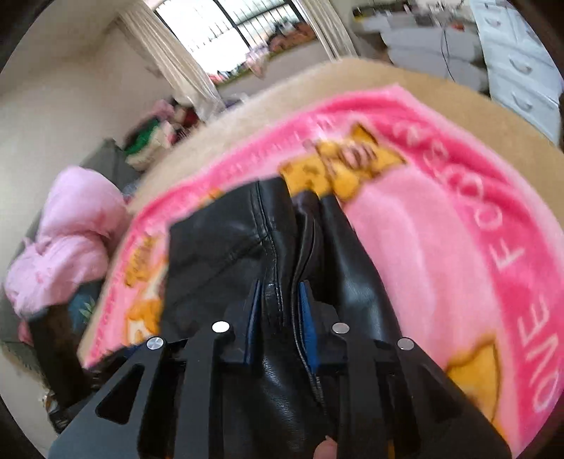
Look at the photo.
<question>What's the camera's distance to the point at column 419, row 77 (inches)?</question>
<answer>roughly 16.8 in</answer>
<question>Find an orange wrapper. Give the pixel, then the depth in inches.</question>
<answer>not in the image</answer>
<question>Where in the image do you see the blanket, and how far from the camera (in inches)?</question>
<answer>column 441, row 247, 6.6 in</answer>
